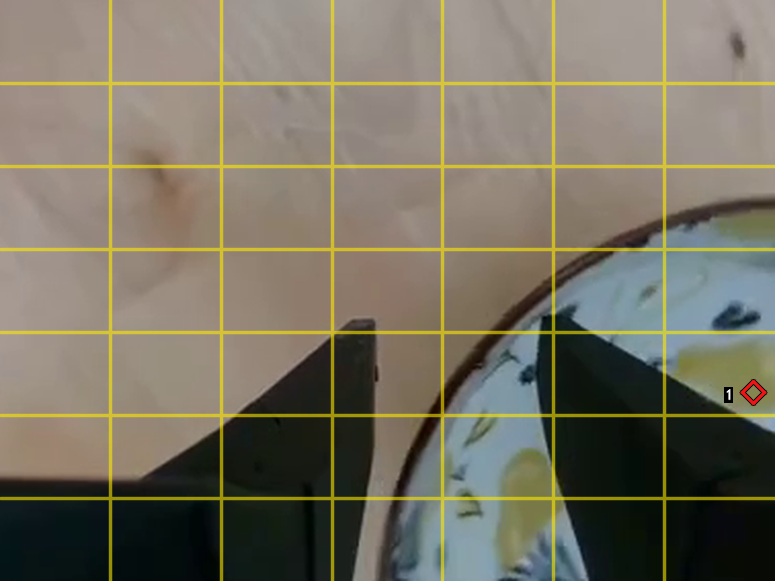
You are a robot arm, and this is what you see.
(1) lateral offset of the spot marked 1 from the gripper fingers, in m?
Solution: 0.071 m right
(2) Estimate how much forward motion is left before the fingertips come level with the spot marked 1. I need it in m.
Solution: 0.029 m
